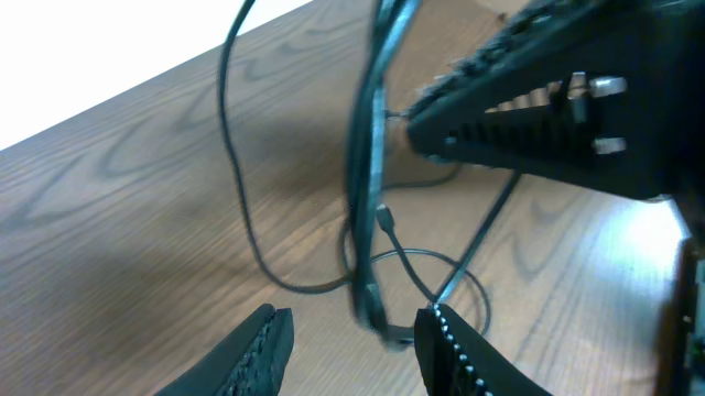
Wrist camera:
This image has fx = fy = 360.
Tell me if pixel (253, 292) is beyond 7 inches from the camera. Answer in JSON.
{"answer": true}
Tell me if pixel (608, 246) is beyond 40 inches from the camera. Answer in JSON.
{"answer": false}
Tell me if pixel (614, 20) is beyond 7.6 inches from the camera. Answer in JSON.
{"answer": false}
